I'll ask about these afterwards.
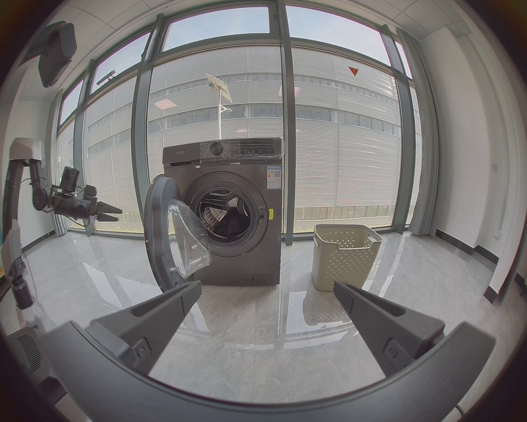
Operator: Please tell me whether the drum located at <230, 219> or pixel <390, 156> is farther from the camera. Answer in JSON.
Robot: {"answer": "pixel <390, 156>"}
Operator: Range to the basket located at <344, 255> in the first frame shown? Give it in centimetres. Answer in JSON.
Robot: {"answer_cm": 65.3}
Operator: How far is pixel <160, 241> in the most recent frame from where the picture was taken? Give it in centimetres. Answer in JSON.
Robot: {"answer_cm": 29.1}
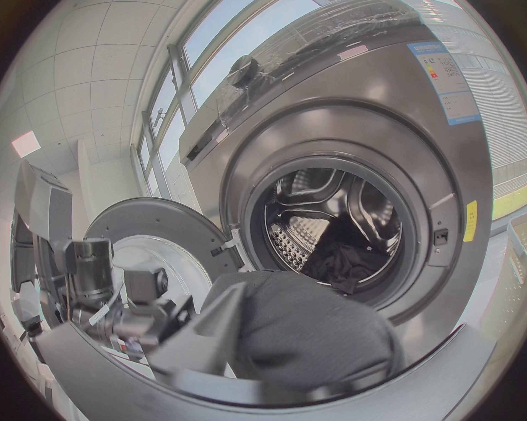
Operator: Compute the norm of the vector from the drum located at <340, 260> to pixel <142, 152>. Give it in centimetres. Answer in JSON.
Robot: {"answer_cm": 416.2}
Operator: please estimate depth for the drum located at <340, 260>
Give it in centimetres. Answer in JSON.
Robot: {"answer_cm": 31.5}
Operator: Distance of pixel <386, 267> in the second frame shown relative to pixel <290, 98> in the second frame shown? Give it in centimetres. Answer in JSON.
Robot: {"answer_cm": 33.1}
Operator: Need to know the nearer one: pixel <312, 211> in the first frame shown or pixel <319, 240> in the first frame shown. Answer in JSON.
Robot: {"answer": "pixel <319, 240> in the first frame shown"}
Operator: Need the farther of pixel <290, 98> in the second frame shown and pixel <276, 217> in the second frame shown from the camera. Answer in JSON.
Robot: {"answer": "pixel <276, 217> in the second frame shown"}
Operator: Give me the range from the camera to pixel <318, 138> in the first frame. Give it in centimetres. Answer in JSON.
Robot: {"answer_cm": 113.8}
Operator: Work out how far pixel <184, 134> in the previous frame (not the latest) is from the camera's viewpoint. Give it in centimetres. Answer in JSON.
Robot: {"answer_cm": 112.3}
